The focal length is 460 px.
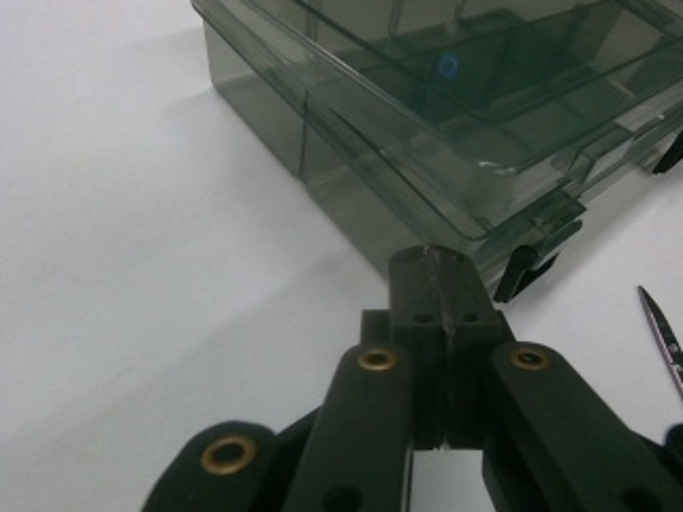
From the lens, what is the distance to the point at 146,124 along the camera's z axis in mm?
171

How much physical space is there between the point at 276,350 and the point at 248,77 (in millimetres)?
89

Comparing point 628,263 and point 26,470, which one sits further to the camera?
point 628,263

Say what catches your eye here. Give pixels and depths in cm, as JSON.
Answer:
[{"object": "scissors", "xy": [677, 353], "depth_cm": 14.3}, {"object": "box", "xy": [483, 118], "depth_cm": 20.0}]

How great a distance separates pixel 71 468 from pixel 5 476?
12 millimetres

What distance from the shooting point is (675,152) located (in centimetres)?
18.6

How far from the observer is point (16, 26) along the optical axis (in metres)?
0.19

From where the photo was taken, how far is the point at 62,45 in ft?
0.62

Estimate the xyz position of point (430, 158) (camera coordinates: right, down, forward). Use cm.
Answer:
(1.7, -1.8, 8.6)

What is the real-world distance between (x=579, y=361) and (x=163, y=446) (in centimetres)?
12.0

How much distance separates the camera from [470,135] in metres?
0.19

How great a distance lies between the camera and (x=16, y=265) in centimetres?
13.4

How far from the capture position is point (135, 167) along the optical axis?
159mm

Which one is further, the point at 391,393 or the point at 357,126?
the point at 357,126

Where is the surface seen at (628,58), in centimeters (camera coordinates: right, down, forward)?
(14.8, -10.2, 22.5)

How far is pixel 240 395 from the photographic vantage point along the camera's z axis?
121 millimetres

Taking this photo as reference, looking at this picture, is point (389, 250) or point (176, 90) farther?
point (176, 90)

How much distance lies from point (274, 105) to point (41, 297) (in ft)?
0.28
